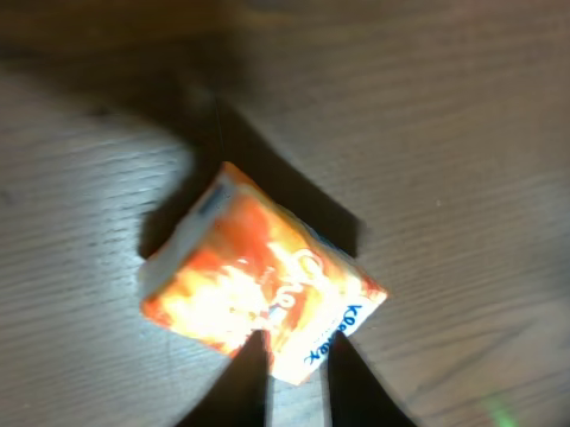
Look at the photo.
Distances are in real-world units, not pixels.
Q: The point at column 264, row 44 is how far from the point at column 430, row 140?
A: 0.072 metres
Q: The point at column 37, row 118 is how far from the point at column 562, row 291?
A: 0.264 metres
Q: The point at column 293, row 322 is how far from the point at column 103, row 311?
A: 0.072 metres
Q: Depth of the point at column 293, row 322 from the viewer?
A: 0.119 metres
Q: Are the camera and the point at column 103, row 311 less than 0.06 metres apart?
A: nope
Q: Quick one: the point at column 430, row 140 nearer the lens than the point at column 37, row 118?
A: nope
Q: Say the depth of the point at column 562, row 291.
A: 0.218 metres
